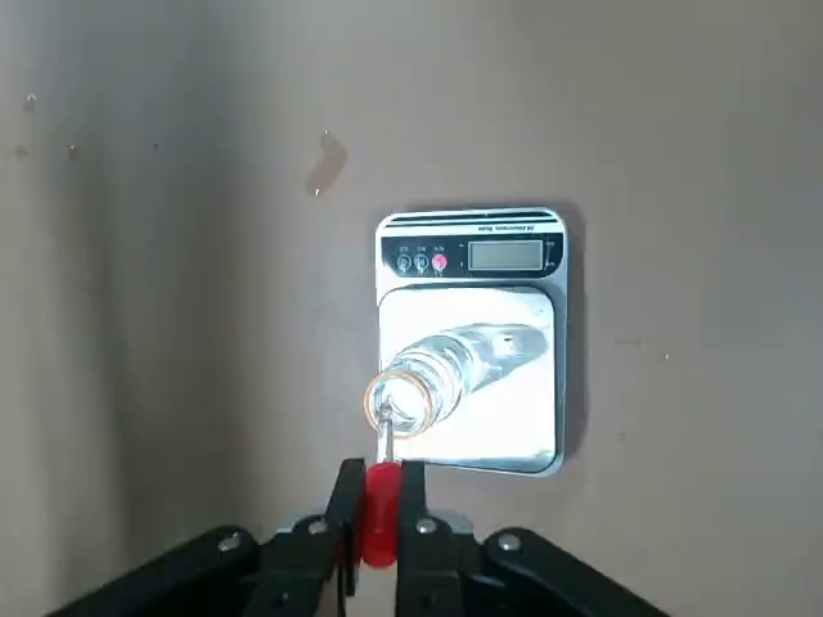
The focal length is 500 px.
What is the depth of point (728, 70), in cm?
32.9
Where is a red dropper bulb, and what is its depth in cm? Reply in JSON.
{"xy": [382, 514], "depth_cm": 13.4}
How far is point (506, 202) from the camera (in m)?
0.39
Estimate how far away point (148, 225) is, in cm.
49.9
